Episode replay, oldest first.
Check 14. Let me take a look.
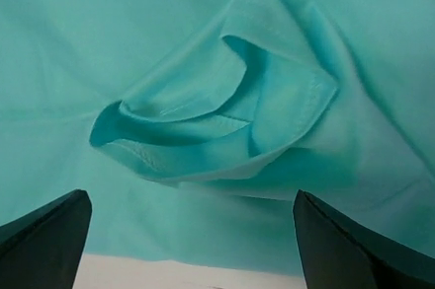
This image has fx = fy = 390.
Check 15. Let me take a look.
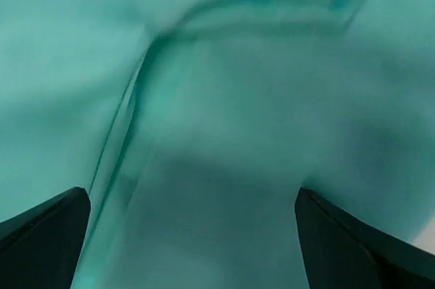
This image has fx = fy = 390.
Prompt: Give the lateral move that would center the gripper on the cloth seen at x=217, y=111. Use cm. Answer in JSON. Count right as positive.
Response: {"right_cm": 1.0}

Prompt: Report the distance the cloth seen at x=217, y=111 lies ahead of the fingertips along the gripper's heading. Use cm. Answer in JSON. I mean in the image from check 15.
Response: {"result_cm": 2.8}

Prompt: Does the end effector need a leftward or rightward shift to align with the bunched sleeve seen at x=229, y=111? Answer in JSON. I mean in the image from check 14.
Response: {"result": "right"}

